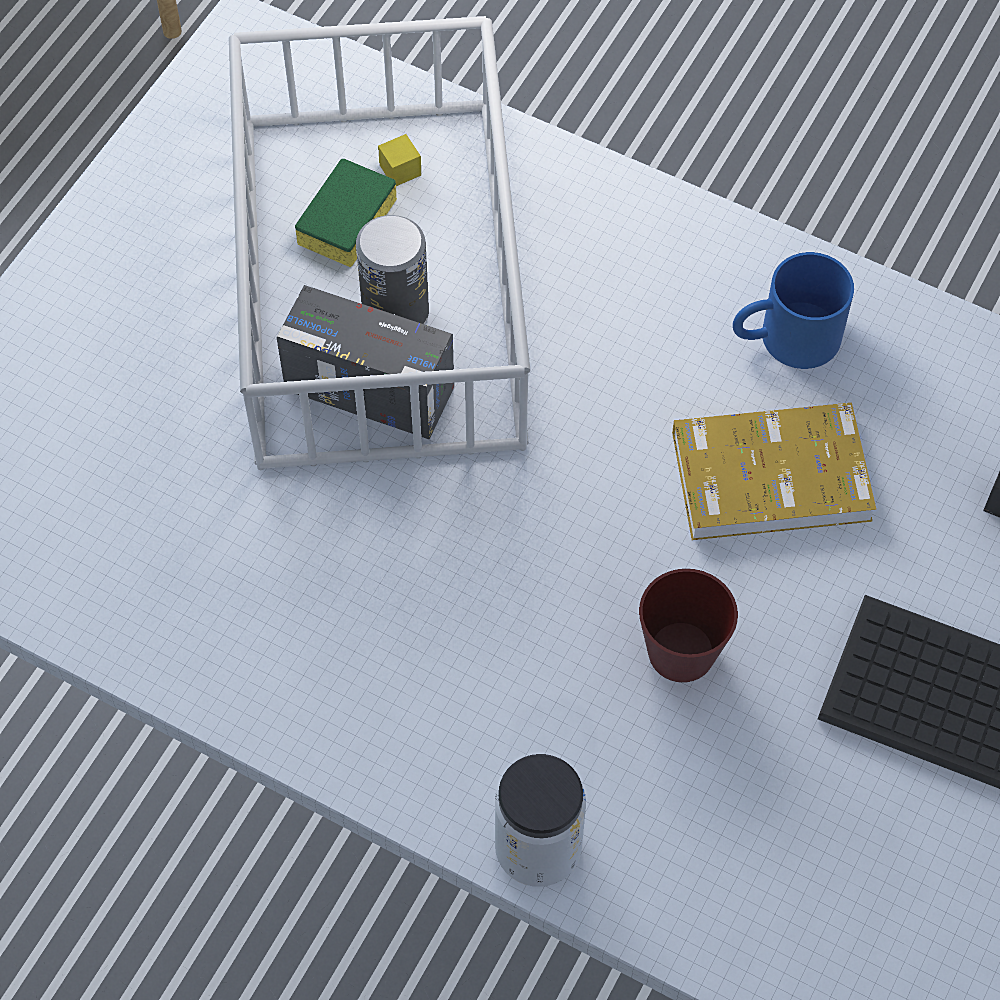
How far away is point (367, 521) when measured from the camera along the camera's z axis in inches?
79.81

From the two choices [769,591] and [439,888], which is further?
[439,888]

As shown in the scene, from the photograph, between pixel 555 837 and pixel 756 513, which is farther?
pixel 756 513

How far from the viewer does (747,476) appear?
2023mm

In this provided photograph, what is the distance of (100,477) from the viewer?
205.0 cm

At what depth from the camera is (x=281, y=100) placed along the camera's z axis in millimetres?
2273

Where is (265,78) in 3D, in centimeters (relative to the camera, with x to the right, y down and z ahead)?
(-24.9, -44.7, 228.7)

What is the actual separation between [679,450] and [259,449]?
0.395 meters

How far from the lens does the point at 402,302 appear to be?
206.9 cm

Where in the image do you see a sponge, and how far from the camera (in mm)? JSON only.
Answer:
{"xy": [344, 210], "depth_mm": 2163}

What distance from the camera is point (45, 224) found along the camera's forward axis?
7.198 ft

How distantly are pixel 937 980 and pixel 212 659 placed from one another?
0.695 meters

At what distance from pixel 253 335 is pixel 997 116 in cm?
150.4

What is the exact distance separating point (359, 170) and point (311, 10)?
3.828 ft

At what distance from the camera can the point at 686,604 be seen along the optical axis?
194.9 centimetres

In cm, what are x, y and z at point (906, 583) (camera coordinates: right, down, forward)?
(37.6, 7.7, 199.6)

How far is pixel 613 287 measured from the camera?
2.157 metres

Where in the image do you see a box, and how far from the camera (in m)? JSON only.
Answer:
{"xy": [365, 350], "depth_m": 2.007}

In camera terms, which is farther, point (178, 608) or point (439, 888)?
point (439, 888)
